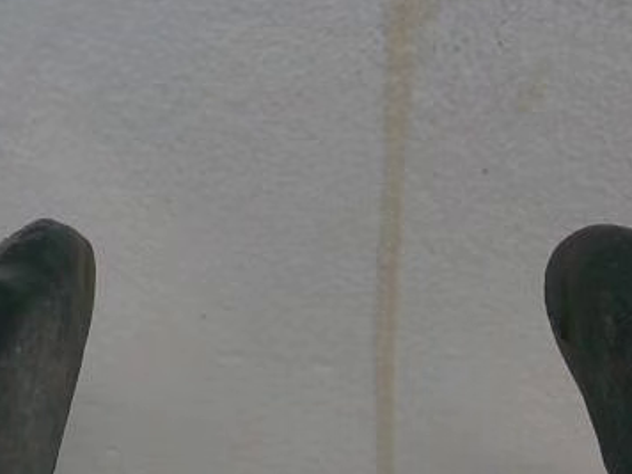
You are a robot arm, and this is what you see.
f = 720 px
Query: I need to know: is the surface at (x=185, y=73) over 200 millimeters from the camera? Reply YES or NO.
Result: YES
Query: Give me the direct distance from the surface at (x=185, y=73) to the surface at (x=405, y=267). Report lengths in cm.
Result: The distance separating the surface at (x=185, y=73) and the surface at (x=405, y=267) is roughly 10.4 centimeters.
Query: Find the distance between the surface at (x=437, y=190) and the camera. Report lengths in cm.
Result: The distance from the camera to the surface at (x=437, y=190) is 24.2 centimeters.
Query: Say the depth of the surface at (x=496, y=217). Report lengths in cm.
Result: The camera sees the surface at (x=496, y=217) at a depth of 24.2 centimeters.
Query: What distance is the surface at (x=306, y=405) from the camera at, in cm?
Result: The distance between the lens and the surface at (x=306, y=405) is 31.5 centimeters.
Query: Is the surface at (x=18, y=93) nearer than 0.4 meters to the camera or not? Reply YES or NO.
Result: YES
